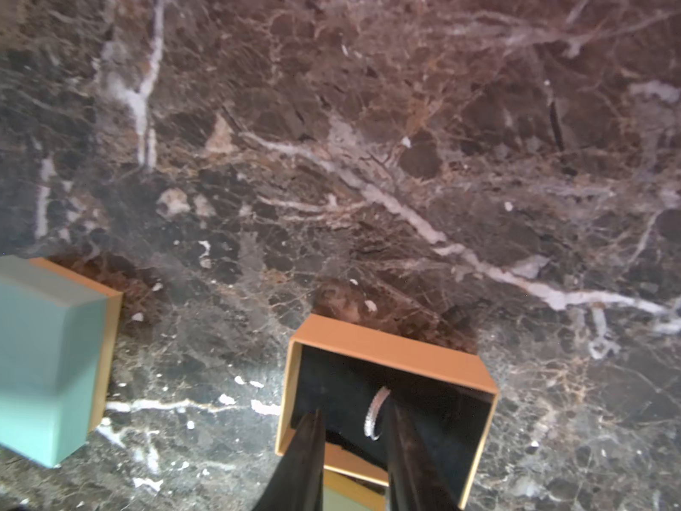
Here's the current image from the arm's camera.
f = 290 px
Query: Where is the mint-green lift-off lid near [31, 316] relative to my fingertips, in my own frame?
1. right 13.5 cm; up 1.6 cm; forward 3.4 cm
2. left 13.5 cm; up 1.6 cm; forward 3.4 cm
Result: 2
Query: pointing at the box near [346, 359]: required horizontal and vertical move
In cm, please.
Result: Left 0.3 cm; up 0.6 cm.
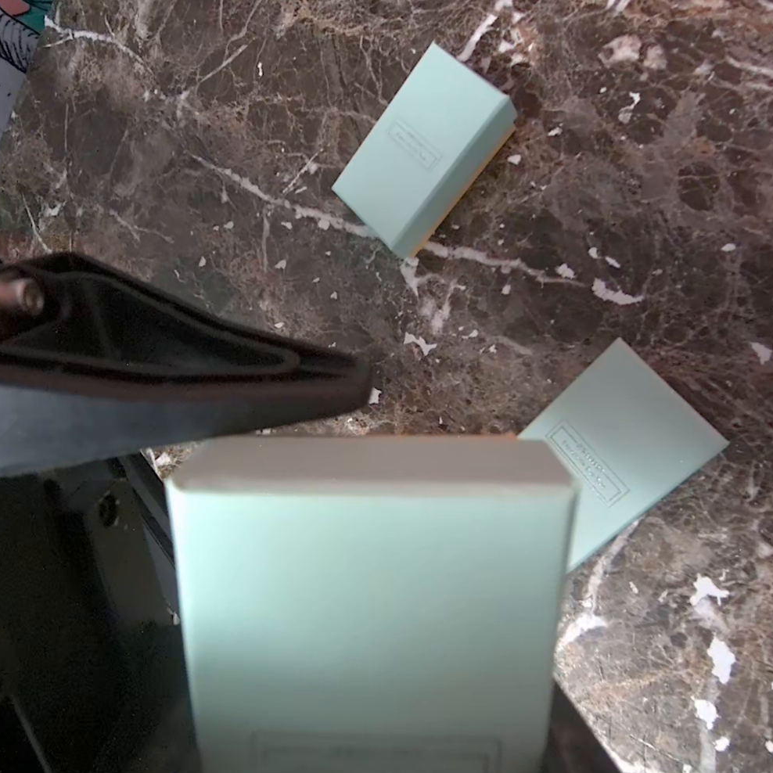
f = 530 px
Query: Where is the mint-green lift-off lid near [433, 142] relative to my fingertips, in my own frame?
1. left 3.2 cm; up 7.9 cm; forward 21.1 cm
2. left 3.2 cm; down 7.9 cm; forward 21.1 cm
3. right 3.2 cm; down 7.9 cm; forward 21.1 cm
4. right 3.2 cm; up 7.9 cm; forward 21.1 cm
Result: 4
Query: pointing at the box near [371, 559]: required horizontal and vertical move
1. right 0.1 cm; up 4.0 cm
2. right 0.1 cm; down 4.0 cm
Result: 1
